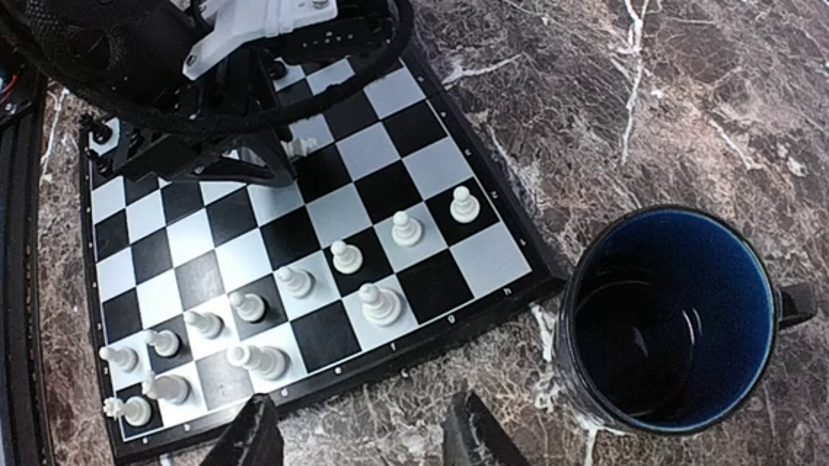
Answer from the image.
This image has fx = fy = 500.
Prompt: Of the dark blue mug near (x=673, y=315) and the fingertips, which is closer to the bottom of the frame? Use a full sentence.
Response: The fingertips are nearer the bottom of the frame than the dark blue mug near (x=673, y=315).

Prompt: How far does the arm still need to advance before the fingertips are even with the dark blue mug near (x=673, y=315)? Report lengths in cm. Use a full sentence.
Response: The along-axis distance from the fingertips to the dark blue mug near (x=673, y=315) works out to 9.8 centimeters.

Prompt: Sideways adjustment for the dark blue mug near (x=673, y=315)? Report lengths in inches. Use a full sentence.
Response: Lining my fingers up with the dark blue mug near (x=673, y=315) takes a sideways move of 6.3 inches right.

